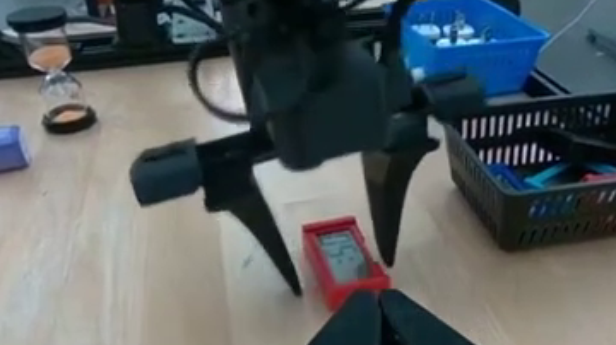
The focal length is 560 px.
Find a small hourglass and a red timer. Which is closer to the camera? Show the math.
Small hourglass: at (38, 23), depth ~ 43.7 cm
Red timer: at (346, 267), depth ~ 32.4 cm
Comparison: 32.4 < 43.7
Closer: red timer
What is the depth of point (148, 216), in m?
0.385
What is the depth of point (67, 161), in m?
0.450
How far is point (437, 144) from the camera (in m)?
0.293
